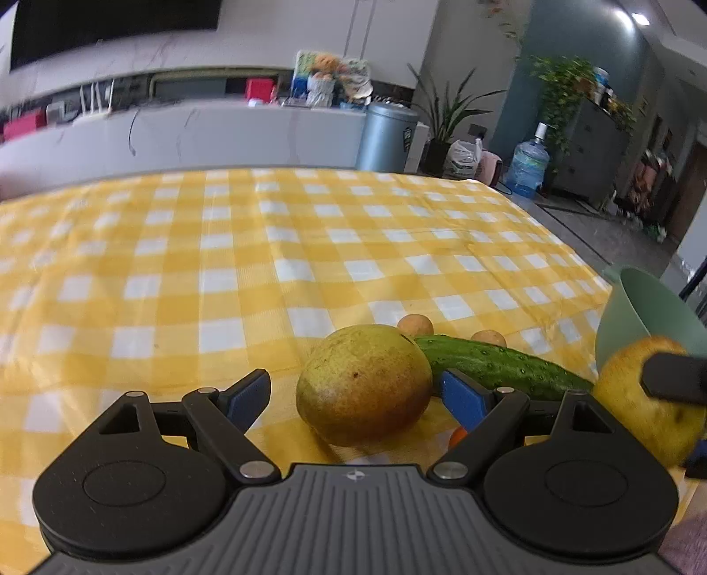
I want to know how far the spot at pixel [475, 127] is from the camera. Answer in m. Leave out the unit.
2.003
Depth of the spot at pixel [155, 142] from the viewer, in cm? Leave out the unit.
116.0
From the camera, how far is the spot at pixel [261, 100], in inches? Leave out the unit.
53.5
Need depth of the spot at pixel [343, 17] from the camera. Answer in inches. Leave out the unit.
49.9
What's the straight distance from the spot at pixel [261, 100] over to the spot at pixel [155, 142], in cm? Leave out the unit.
55.0
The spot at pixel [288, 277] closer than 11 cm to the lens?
no
